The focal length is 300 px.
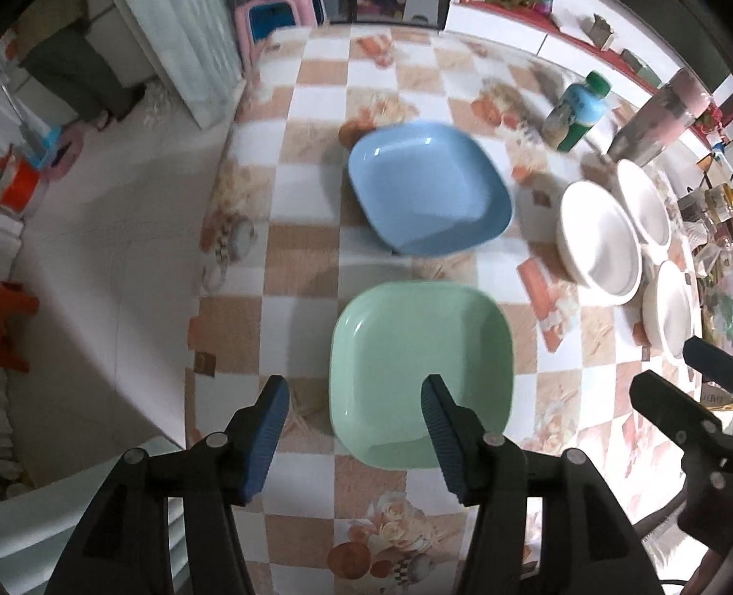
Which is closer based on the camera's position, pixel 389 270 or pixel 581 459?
pixel 581 459

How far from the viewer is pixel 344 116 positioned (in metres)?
0.284

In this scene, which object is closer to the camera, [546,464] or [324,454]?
[546,464]

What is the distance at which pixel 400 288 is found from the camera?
0.219 metres

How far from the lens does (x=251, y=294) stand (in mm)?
237

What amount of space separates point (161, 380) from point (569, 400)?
987 millimetres

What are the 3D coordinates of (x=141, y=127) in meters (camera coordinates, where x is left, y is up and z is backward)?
(1.050, 0.824, -0.924)

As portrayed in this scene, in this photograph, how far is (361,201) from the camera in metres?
0.238

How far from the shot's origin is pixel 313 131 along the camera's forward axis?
27.6 cm

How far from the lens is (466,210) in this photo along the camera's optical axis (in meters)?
0.268

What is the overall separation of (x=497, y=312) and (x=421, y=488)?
163 millimetres

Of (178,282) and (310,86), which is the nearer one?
(310,86)

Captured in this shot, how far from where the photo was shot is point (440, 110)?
0.971 feet

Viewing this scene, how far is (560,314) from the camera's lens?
0.830 feet

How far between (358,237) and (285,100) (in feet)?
0.654

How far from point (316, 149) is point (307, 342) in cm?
19.0

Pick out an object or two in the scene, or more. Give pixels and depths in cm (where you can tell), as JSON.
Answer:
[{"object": "blue square plate", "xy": [429, 201], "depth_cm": 26.8}, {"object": "green square plate", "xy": [421, 369]}]

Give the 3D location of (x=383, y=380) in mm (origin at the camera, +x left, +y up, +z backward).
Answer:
(-13, -64, -225)
